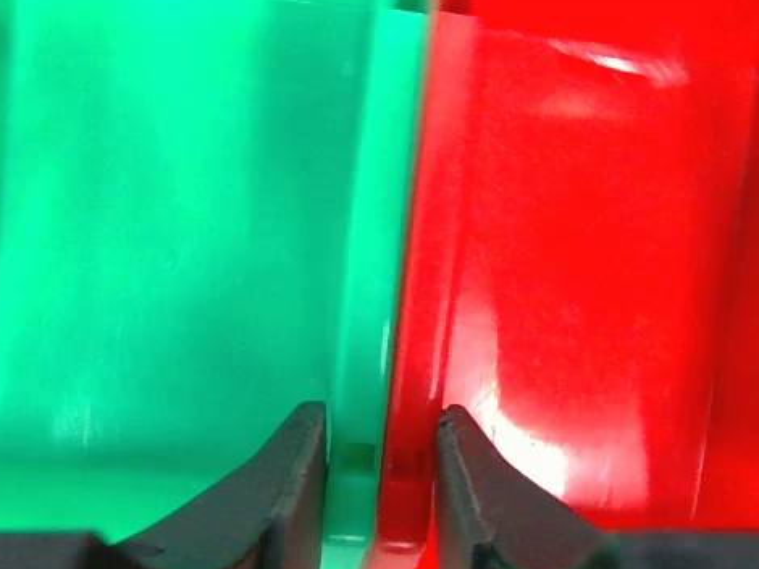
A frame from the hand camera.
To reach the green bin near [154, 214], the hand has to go left.
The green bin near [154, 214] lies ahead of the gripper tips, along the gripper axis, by 7 cm.
